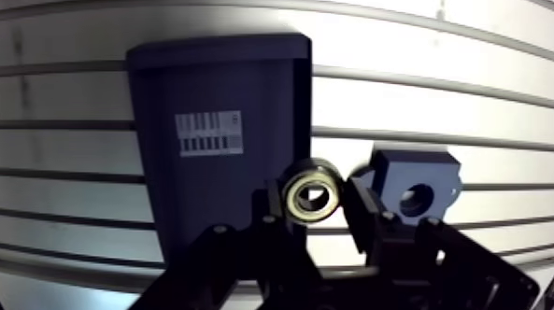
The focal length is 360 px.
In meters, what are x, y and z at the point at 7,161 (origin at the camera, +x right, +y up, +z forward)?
(-0.255, -0.005, 0.271)

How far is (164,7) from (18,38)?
13.1 centimetres

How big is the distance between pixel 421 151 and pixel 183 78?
0.21 m

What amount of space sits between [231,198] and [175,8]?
0.528ft

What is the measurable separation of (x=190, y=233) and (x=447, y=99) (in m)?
0.26

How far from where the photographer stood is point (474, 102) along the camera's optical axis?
0.956 ft

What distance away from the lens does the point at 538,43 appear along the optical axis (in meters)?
0.27

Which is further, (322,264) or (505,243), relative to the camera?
(505,243)

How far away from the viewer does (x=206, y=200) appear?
0.30 meters

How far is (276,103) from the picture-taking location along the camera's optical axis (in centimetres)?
27.0

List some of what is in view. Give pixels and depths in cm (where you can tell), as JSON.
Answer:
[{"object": "bearing", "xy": [312, 195]}, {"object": "barcode label", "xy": [209, 133], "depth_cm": 27.4}]

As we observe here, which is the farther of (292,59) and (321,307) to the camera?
(292,59)

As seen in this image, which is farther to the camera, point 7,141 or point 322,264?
point 322,264

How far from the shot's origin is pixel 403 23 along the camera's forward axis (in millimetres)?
259

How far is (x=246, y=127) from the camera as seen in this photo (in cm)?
27.6

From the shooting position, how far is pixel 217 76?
25.6cm

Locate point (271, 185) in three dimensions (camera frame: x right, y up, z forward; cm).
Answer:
(-0.3, -1.4, 16.5)

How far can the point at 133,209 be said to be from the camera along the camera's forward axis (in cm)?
30.5
